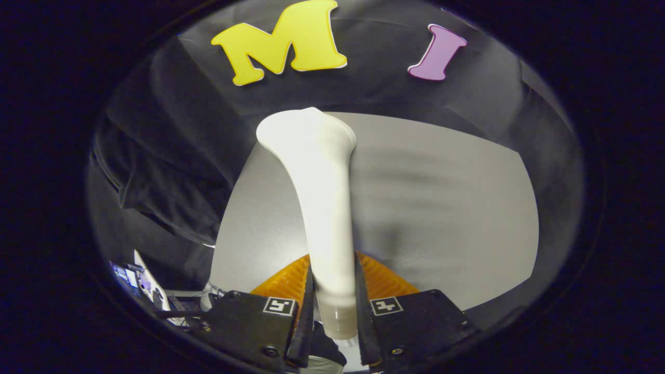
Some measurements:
Range to the surface at column 378, row 195? about 170mm
What distance separates the surface at column 217, row 285 from the camera? about 125mm
Which is closer to where the photo was taken from, the surface at column 197, row 197 or the surface at column 413, row 96? the surface at column 197, row 197
How far off is the surface at column 386, row 154 from whoever took this picture? about 194mm
